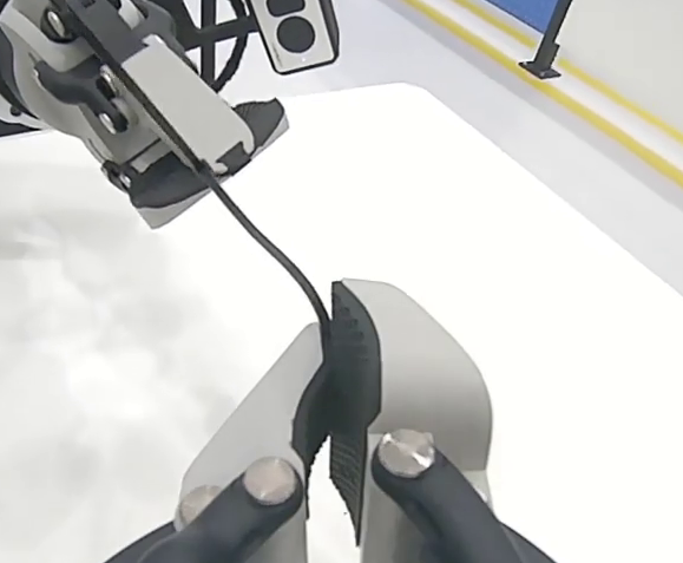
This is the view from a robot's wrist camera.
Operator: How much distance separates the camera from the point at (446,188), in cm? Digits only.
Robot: 52.6
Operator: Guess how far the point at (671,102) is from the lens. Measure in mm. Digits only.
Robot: 1591
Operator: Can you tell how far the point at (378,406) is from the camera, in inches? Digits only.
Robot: 3.7
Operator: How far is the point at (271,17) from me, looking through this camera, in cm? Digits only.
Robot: 25.5
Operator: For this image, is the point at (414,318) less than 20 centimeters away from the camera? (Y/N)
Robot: Y
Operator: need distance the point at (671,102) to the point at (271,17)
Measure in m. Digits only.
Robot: 1.695
